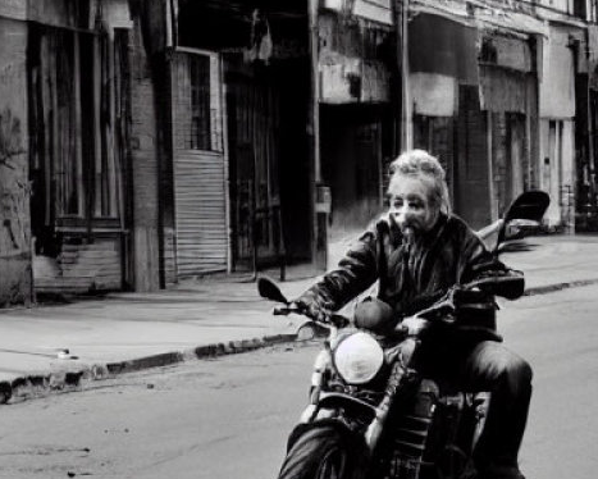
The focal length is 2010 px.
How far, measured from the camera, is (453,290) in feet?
23.3

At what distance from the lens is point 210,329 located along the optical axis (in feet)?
62.3

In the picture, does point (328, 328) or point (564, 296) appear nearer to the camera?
point (328, 328)

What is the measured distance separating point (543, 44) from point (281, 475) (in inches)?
1447

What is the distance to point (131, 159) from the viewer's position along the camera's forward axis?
2530 cm

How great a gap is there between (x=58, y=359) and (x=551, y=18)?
98.8 ft

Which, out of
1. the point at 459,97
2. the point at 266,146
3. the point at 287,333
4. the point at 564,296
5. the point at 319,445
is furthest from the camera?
the point at 459,97

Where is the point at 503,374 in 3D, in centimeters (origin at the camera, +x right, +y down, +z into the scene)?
(76, 50, 747)

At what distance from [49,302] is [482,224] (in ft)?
55.8

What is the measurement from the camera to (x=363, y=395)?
697cm

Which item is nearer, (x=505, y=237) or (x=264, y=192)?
(x=505, y=237)

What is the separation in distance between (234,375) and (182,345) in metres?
2.05

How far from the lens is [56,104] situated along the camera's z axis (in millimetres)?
23666

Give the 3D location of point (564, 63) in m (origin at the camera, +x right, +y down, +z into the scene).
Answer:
(5.89, -3.92, 44.55)

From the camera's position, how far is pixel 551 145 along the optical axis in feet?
145

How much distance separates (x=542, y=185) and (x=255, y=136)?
15218mm

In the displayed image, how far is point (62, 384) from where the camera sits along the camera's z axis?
48.2 ft

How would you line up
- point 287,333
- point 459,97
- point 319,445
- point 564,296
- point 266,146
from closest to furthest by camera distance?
point 319,445
point 287,333
point 564,296
point 266,146
point 459,97

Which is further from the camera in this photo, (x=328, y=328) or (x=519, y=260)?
(x=519, y=260)

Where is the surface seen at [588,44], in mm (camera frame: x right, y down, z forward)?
(6712, -4535, 46481)

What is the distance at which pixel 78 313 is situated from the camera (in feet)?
70.2

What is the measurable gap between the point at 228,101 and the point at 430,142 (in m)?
8.33

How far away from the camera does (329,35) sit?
30.4 m
